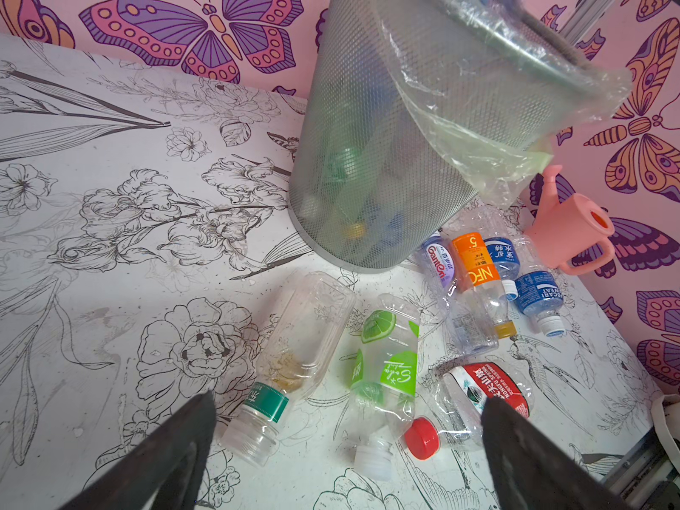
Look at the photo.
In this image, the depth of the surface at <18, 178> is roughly 0.302 m.
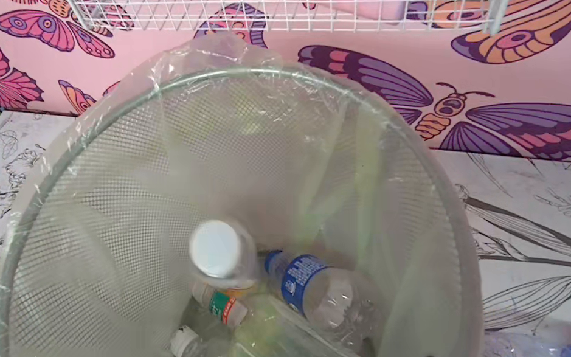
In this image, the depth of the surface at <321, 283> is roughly 0.401 m.
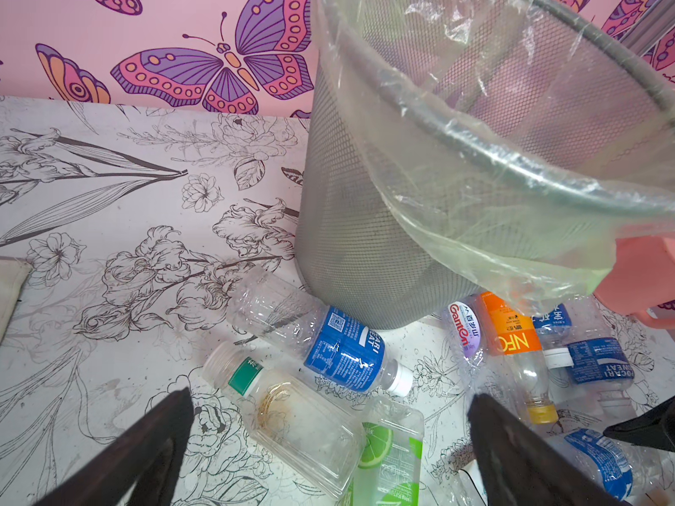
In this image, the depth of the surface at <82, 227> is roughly 0.338 m.
